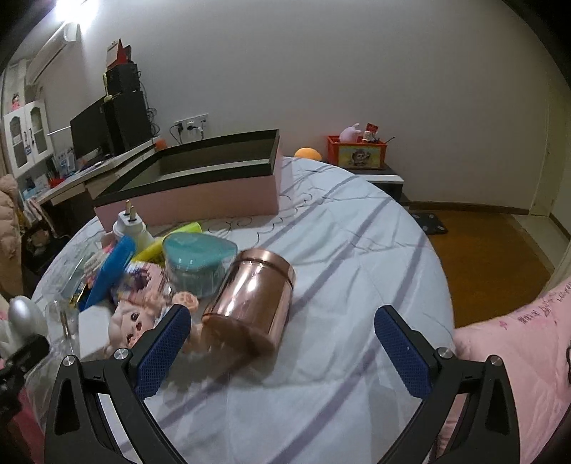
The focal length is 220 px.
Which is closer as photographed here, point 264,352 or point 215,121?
point 264,352

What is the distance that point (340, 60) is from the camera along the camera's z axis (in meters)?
0.92

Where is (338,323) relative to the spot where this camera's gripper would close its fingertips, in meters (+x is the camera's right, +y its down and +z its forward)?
(0.036, 0.013, 0.001)

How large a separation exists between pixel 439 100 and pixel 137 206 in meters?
1.75

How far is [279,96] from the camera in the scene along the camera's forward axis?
109.0 centimetres

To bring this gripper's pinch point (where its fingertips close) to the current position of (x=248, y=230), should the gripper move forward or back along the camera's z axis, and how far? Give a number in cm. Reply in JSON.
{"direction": "forward", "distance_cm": 9.5}

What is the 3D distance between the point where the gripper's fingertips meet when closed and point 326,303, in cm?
3.4

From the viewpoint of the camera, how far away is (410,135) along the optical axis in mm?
1172

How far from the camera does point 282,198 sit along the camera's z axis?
0.27 metres

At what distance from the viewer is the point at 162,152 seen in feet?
1.35

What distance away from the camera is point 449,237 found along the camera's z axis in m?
1.21

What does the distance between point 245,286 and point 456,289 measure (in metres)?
1.25

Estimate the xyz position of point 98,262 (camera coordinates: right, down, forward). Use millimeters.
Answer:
(-168, 17, 151)

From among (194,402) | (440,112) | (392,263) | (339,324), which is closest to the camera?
(194,402)

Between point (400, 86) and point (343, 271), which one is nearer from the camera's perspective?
point (343, 271)

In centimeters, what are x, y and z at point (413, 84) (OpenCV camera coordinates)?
(86.0, -104.0, 93.9)

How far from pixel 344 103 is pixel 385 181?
1.828ft

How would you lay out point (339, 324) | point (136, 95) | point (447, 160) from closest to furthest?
1. point (339, 324)
2. point (136, 95)
3. point (447, 160)

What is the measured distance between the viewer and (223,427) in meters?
0.08

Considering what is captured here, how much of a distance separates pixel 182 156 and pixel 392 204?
1.363ft

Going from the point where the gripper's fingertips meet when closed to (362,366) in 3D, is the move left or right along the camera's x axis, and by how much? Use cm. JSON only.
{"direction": "right", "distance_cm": 4.5}

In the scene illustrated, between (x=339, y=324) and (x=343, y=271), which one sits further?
(x=343, y=271)

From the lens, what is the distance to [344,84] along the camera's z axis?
3.346 ft

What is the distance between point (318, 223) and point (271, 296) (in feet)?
0.39

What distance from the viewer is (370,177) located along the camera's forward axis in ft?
3.44

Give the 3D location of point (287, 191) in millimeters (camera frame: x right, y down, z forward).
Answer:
(8, -71, 287)

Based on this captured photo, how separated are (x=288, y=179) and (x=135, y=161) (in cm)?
113.8
